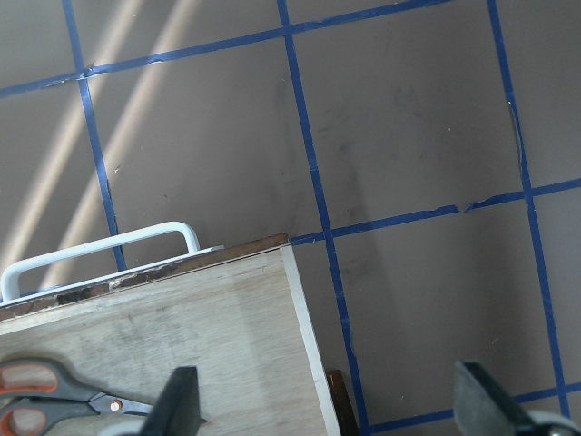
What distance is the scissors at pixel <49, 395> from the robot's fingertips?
It measures 320 millimetres.
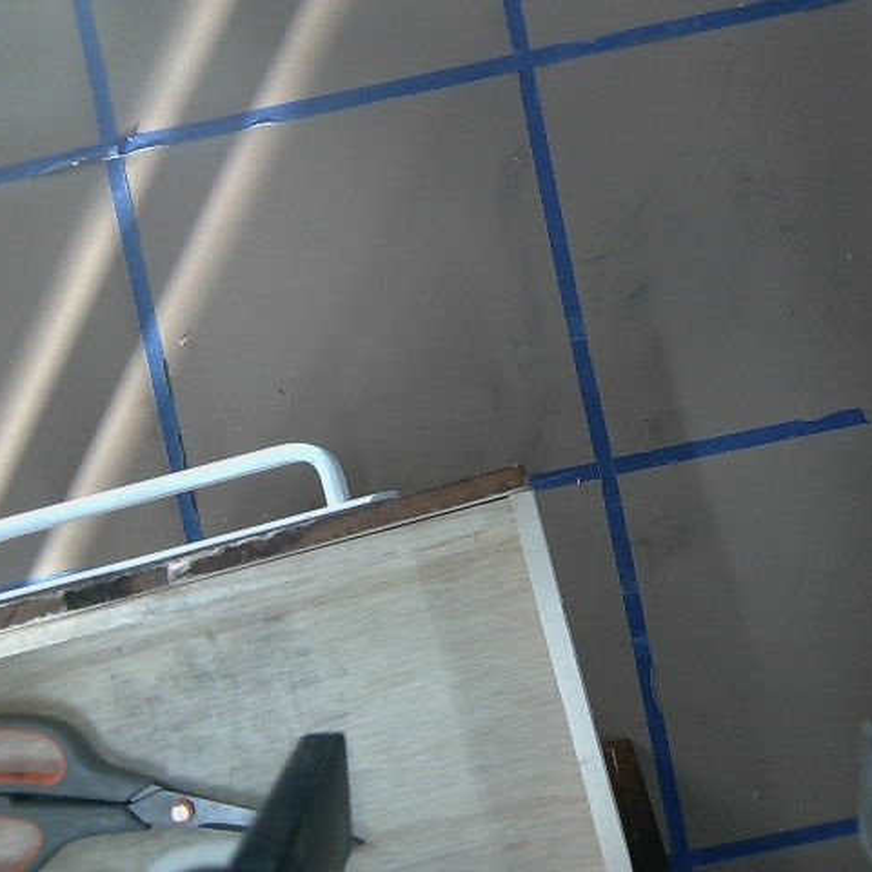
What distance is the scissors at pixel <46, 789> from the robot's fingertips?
It measures 321 millimetres.
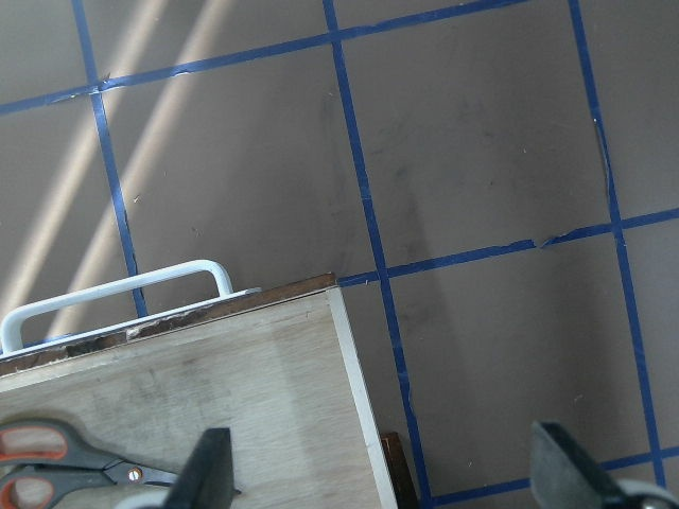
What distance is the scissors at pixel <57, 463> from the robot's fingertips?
It measures 321 millimetres.
